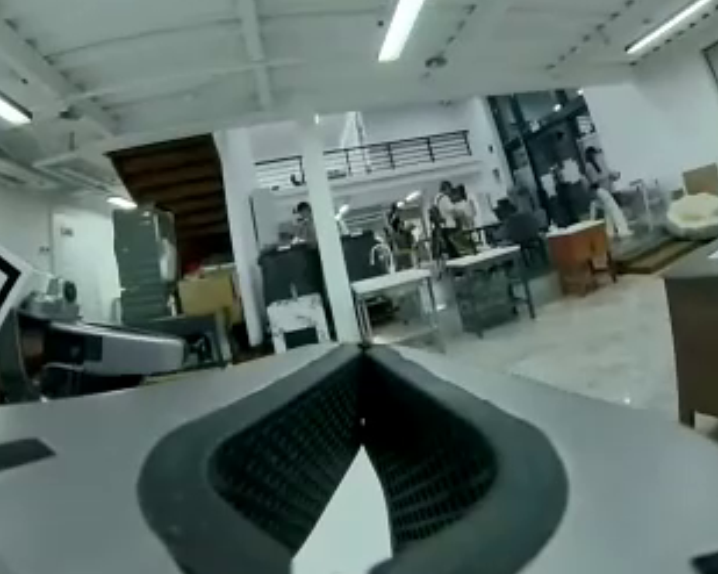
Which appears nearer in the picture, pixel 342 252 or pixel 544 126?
pixel 342 252

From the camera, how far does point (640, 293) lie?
10.292 feet

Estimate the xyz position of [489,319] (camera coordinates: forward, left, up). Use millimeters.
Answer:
(3898, -1430, -403)

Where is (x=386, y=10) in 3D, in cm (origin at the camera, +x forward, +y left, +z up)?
(219.9, -22.4, 215.4)

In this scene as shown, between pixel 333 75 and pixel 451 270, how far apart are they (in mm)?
2409

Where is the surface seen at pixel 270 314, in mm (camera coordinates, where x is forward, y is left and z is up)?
(3054, 748, -253)

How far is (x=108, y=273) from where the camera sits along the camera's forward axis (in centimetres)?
533.3

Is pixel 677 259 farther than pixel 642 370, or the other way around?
pixel 677 259

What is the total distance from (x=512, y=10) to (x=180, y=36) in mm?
2948

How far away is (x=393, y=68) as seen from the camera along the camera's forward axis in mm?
3248

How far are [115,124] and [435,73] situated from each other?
3.67 m

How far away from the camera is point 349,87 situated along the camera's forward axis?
3.41 metres

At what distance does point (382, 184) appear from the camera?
15.037 ft

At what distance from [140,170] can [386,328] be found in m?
3.55

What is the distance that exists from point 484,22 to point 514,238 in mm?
2826

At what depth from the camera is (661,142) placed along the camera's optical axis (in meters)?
3.59

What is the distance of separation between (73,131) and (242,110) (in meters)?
1.97

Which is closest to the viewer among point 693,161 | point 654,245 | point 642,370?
point 642,370

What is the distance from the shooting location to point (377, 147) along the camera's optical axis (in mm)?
4557

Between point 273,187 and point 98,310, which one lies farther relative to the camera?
point 98,310

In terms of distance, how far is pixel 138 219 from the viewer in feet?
11.26

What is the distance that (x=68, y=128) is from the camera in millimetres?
2915

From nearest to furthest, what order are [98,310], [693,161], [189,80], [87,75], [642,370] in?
[642,370] < [87,75] < [189,80] < [693,161] < [98,310]
